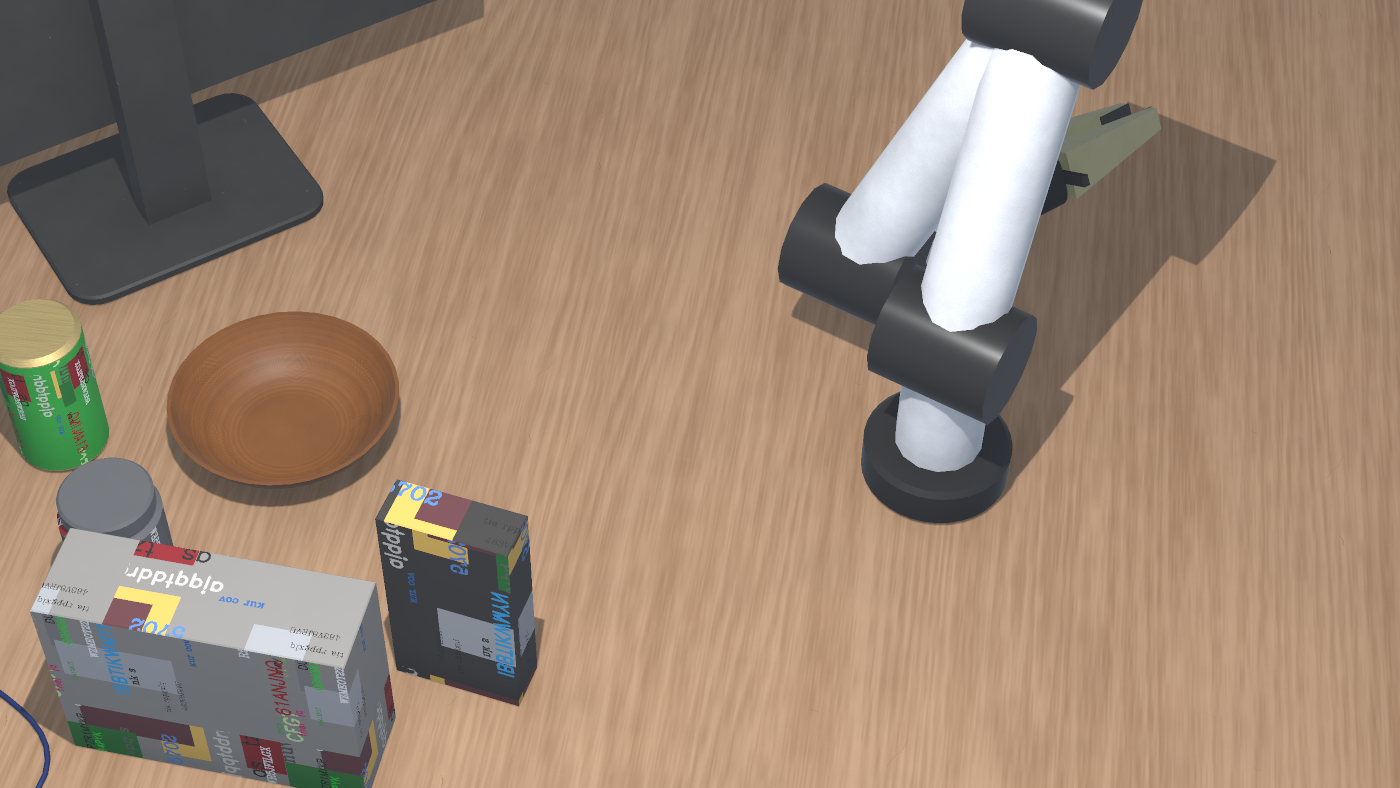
Prompt: is the camera less than 3 m away from the can seen at (50, 385)
(Y/N)
Response: Y

Prompt: is the camera less than 0.8 m away from the box seen at (217, 661)
(Y/N)
Response: N

Prompt: is the camera less than 0.88 m away from point (174, 111)
(Y/N)
Response: N

Prompt: is the camera less than 1 m away from the monitor seen at (164, 169)
(Y/N)
Response: N

Prompt: is the camera less than 4 m away from the bowl seen at (283, 399)
(Y/N)
Response: Y

Prompt: is the camera less than 0.73 m away from point (147, 132)
(Y/N)
Response: N

Prompt: Q: distance between the box seen at (217, 661) and the bowl seen at (283, 399)? (Unit: metres) Number only.
Response: 0.35

Prompt: Taking depth into account, what's the distance between the can seen at (50, 385) and the monitor seen at (164, 169)? (Unit: metres) Number only.
Response: 0.26

